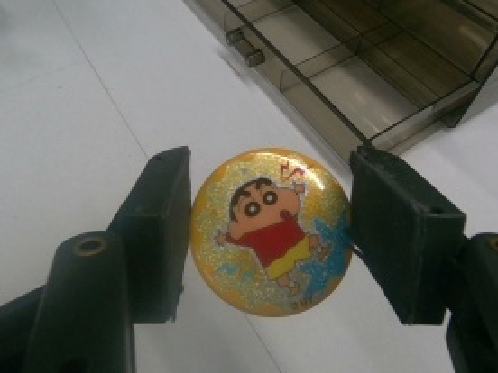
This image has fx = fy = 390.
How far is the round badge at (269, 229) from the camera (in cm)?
8.5
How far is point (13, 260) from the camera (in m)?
0.194
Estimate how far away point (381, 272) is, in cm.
7.9
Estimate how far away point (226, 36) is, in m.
0.267
